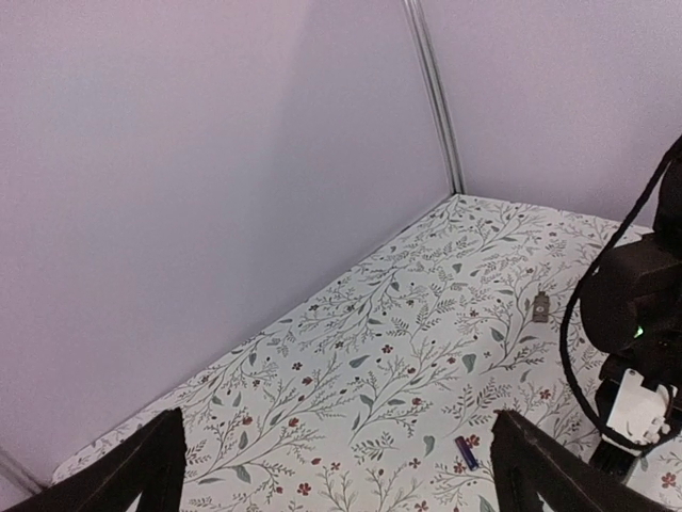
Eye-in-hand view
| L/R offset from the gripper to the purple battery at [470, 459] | 13.9 cm right |
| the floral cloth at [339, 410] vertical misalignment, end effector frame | 29.3 cm down |
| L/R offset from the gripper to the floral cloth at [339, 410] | 0.1 cm right |
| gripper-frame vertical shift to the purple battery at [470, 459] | 24.9 cm down |
